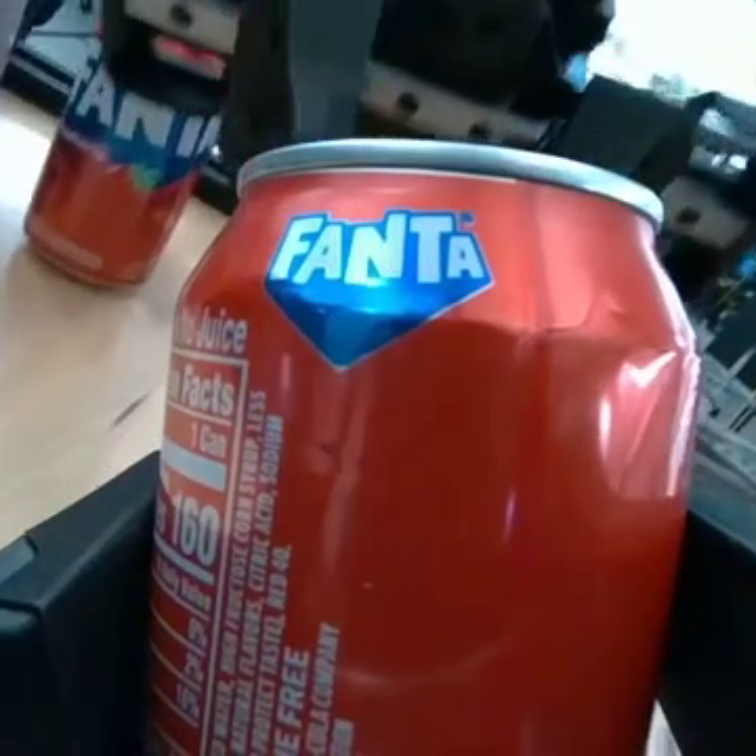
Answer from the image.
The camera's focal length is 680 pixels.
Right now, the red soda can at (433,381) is 4.9 centimetres from the gripper tips.
